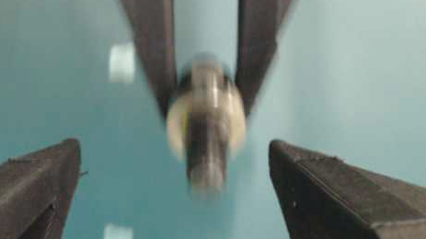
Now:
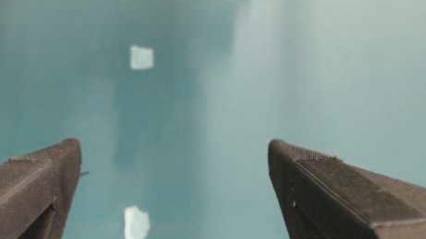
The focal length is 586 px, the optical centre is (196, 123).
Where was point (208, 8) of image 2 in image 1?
hidden
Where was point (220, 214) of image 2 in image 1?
out of view
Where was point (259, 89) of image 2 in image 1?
out of view
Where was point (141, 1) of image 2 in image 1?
[118, 164]
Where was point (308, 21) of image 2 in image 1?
hidden
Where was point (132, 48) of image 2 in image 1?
[105, 231]
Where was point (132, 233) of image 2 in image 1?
out of view
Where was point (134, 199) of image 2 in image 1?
out of view
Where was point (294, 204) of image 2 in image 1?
on the gripper
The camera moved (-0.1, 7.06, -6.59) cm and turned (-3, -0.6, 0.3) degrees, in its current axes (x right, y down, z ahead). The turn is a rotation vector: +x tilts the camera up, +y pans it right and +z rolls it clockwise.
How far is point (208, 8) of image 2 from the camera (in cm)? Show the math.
Same point in image 1: hidden, so can't triangulate
Depth ≈ 31.8 cm
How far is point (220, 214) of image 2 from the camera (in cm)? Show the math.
Same point in image 1: out of view, so can't triangulate
Depth ≈ 27.8 cm
